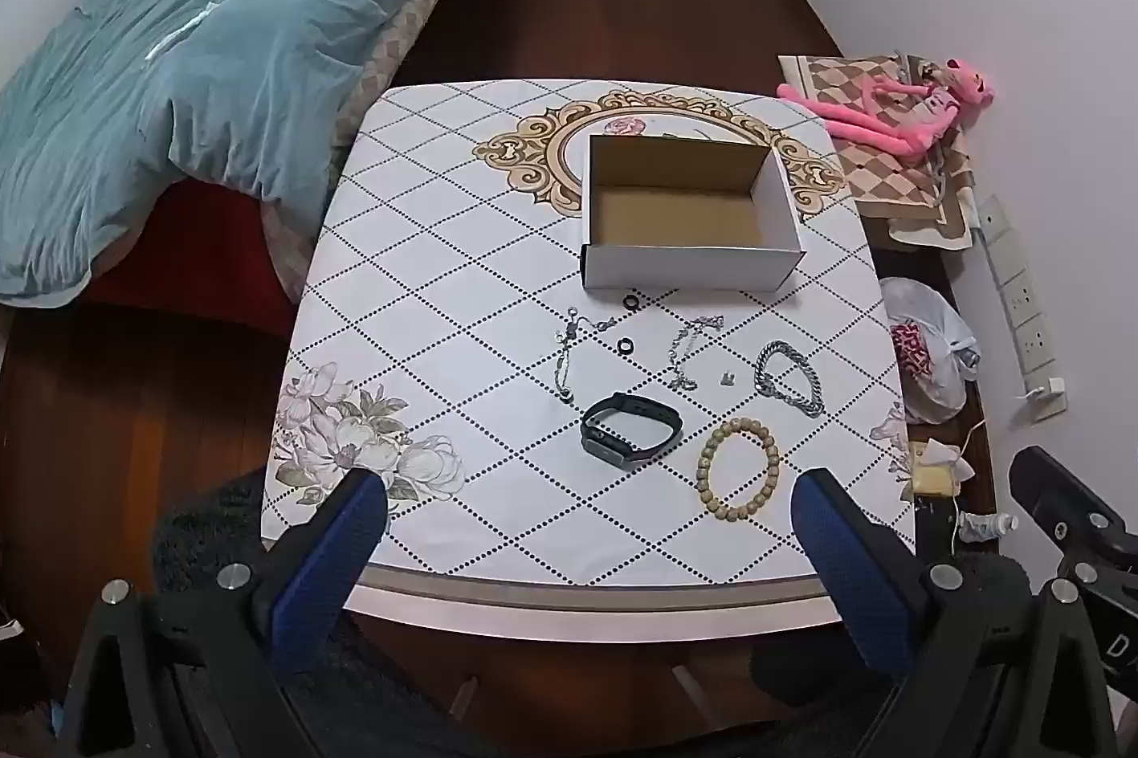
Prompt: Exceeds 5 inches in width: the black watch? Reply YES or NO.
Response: NO

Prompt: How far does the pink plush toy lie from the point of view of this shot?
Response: 26.6 inches

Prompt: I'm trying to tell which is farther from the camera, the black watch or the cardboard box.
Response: the cardboard box

